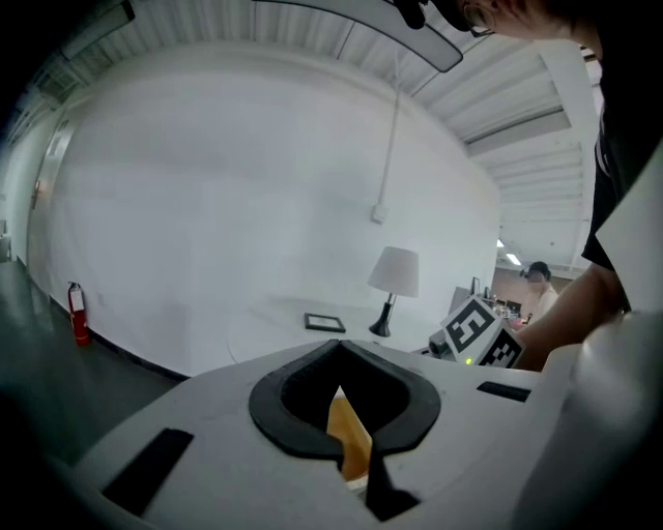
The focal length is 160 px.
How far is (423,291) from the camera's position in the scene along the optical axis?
1.110 meters

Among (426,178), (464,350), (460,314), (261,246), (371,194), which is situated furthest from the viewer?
(426,178)

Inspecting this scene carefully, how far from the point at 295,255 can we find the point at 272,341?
0.474 metres

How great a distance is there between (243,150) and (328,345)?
0.975m

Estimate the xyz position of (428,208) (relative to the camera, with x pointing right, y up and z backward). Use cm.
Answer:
(71.1, 42.3, -104.7)

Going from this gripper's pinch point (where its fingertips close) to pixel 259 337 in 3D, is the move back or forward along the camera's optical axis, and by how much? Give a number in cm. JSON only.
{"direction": "forward", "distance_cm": 29.1}

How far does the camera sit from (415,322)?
0.895 meters

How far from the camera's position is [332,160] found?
0.797m

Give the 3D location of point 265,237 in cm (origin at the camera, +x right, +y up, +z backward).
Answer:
(-34.3, 13.5, -74.3)

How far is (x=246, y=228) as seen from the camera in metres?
0.708

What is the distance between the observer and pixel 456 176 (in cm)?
114.6

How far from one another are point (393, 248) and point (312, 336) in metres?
0.436

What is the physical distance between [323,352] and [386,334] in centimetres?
62.8

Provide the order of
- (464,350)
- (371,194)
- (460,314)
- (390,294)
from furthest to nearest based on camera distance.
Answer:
(371,194) > (390,294) > (460,314) > (464,350)

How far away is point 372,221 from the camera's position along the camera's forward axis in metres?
0.911

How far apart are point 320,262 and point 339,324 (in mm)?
353

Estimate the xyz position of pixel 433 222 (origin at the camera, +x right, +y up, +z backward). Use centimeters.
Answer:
(76.8, 32.9, -107.6)

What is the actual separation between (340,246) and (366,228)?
0.198m

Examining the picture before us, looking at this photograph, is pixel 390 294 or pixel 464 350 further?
pixel 390 294

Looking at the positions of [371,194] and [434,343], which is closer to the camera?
[434,343]

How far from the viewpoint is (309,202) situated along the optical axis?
788 mm

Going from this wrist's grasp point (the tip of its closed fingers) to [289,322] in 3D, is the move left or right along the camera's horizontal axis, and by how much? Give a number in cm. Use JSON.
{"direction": "left", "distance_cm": 17.3}

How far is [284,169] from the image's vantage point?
72.8 cm

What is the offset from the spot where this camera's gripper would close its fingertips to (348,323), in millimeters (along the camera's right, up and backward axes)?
(56, -211, -562)

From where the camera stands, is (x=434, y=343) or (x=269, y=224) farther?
(x=269, y=224)

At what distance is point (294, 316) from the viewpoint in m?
0.612

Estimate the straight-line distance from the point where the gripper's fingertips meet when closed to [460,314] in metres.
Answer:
0.153
